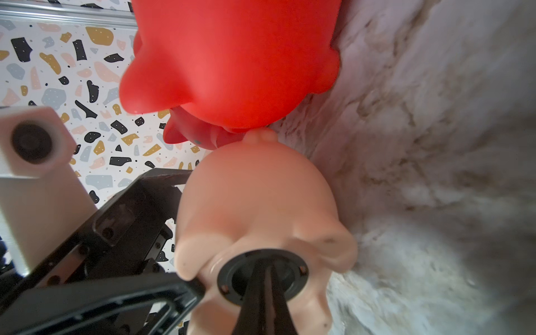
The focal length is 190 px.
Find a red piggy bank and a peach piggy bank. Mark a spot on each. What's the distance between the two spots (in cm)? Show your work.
Red piggy bank: pixel (231, 59), depth ~ 7.6 cm
Peach piggy bank: pixel (257, 201), depth ~ 8.2 cm
Gap in the image plane ~ 5.6 cm
Depth gap = 8.2 - 7.6 = 0.6 cm
Straight-line distance = sqrt(gap in the image plane**2 + depth gap**2) = sqrt(5.6**2 + 0.6**2) = 5.6 cm
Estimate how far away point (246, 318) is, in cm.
6.3
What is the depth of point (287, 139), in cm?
17.7
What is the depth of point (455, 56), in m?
0.062
